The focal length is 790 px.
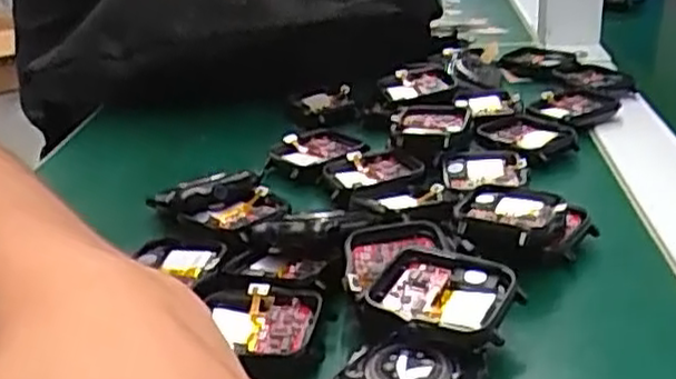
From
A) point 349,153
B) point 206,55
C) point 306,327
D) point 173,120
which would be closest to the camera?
point 306,327

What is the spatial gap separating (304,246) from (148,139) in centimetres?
27.7

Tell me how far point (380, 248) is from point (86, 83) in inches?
11.88

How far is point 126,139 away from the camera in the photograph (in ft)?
1.78

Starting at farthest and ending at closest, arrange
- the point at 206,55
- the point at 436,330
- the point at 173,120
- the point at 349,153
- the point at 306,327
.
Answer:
the point at 173,120, the point at 206,55, the point at 349,153, the point at 306,327, the point at 436,330

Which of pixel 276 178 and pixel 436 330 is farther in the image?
pixel 276 178

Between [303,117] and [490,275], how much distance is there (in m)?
0.23

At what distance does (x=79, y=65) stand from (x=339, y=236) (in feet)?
0.92

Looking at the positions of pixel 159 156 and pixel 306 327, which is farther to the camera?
pixel 159 156

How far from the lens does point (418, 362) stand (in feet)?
0.76

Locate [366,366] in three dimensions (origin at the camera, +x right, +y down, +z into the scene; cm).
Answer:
(0.9, 5.2, 22.9)

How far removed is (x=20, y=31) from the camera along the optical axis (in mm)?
1079

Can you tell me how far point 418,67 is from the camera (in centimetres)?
47.0

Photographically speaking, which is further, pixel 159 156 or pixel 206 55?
pixel 159 156

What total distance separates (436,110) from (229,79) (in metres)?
0.13

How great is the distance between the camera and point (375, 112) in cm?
43.9

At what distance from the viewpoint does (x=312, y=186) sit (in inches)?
14.56

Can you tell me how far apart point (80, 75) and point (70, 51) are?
16mm

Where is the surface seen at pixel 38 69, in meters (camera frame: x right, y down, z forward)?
(-0.190, -0.076, 0.507)

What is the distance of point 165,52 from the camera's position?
1.519ft

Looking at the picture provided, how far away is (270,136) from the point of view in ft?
1.63

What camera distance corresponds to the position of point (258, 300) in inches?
10.64

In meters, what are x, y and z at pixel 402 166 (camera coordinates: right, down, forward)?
(0.031, -0.011, 0.371)
